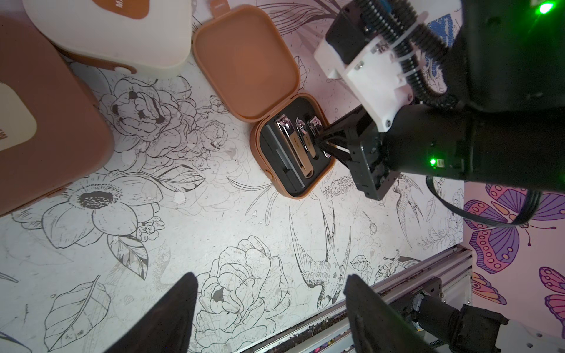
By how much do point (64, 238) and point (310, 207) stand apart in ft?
0.844

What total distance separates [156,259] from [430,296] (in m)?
0.526

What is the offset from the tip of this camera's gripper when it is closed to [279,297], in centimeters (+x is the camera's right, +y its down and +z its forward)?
(0.9, 10.5, 17.0)

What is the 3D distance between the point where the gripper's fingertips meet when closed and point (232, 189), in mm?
148

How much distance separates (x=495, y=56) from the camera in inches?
3.70

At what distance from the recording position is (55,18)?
14.1 centimetres

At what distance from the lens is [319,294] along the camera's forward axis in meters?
0.298

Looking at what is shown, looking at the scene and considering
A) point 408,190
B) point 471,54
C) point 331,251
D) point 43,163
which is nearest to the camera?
point 471,54

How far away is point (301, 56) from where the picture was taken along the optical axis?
0.271 metres

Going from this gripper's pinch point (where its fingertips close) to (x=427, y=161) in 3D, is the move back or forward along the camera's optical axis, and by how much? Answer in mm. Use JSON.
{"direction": "forward", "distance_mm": 56}

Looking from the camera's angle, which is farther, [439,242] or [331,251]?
[439,242]

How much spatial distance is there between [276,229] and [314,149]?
0.113 meters

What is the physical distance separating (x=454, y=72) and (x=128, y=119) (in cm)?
25.1

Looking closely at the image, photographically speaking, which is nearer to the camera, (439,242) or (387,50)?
(387,50)

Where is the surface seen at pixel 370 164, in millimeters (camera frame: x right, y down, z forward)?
(85, -8, 173)

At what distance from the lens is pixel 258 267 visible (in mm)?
250

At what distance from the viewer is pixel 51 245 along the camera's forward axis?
16.2 centimetres

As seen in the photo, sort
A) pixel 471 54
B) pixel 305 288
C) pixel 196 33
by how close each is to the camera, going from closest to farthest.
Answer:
pixel 471 54, pixel 196 33, pixel 305 288

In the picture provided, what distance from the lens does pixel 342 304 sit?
32.5 centimetres

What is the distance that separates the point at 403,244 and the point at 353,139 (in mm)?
343

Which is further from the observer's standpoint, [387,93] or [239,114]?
[239,114]

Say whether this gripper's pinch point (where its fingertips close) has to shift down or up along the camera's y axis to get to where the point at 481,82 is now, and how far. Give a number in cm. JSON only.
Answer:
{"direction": "up", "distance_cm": 9.6}

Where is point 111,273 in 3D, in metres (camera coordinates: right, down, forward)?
(-0.147, 0.086, 0.181)

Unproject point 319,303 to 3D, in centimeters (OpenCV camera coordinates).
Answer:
(7.0, 18.5, 30.0)

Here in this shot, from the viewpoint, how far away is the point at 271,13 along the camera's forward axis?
248 mm

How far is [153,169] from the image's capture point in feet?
0.637

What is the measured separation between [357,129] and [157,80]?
0.195 m
